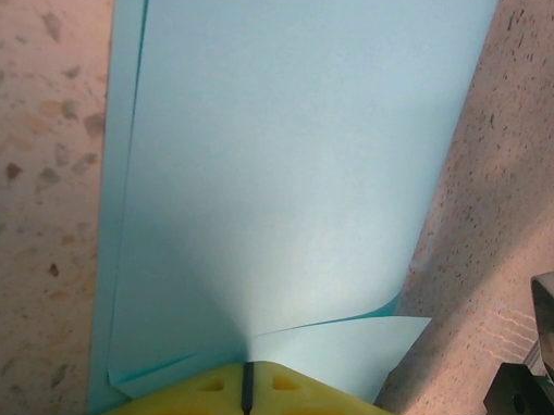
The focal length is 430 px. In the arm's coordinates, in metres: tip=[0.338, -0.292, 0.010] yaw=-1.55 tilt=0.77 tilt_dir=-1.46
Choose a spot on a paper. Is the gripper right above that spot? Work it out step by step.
Paper: pixel (351, 354)
Spot straight below the gripper: (240, 379)
Gap right in the picture ≈ 0.045 m
Gap up in the picture ≈ -0.018 m (as if seen from straight overhead; perspective puts the point's pixel above the landing spot)
Picture right, in the arm's axes = (cos(yaw), sin(yaw)) = (cos(-1.55), sin(-1.55)) = (0.021, -1.000)
Picture up, in the arm's axes = (-sin(yaw), cos(yaw)) = (1.000, 0.021)
Move = gap right × picture right + gap up × picture up = 0.045 × (0.021, -1.000) + (-0.018) × (1.000, 0.021) = (-0.017, -0.045) m
Goal = tip + move = (0.338, -0.292) + (-0.017, -0.045) = (0.321, -0.337) m
Distance to move = √((-0.017)² + (-0.045)²) = 0.048 m
Lined up (within 0.02 m)? 0.048 ≥ 0.02, so no
